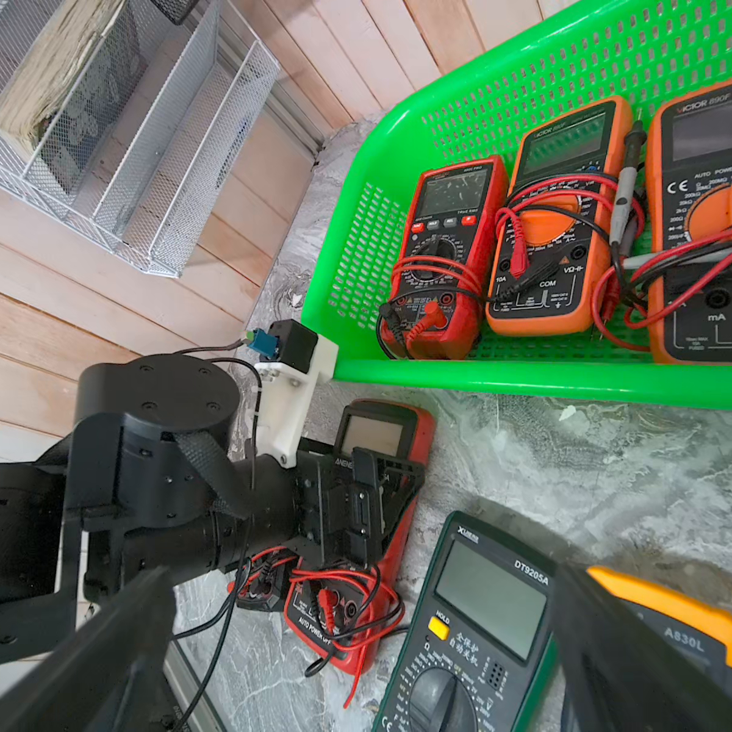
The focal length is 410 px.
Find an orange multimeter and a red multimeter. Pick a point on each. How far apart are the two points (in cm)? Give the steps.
Orange multimeter: at (549, 268), depth ≈ 27.8 cm
Red multimeter: at (448, 242), depth ≈ 34.1 cm
Offset in the image plane ≈ 6.6 cm
Depth offset = 34.1 − 27.8 = 6.3 cm
Total distance = √(offset in the image plane² + depth offset²) = √(6.6² + 6.3²) = 9.1 cm
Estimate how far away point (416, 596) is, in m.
0.311
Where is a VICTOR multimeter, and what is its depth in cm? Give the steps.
Location: (476, 662)
Edge pixels: (412, 619), (552, 669)
Size in the image = √((552 − 412)² + (669 − 619)²) = 149 px
Physical size ≈ 8.7 cm
Depth = focal length × physical size ÷ size in the image = 410 × 8.7 ÷ 149 = 23.9 cm
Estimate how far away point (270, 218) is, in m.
0.728
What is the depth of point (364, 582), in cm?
30.7
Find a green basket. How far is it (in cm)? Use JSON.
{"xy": [639, 49], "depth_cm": 28.6}
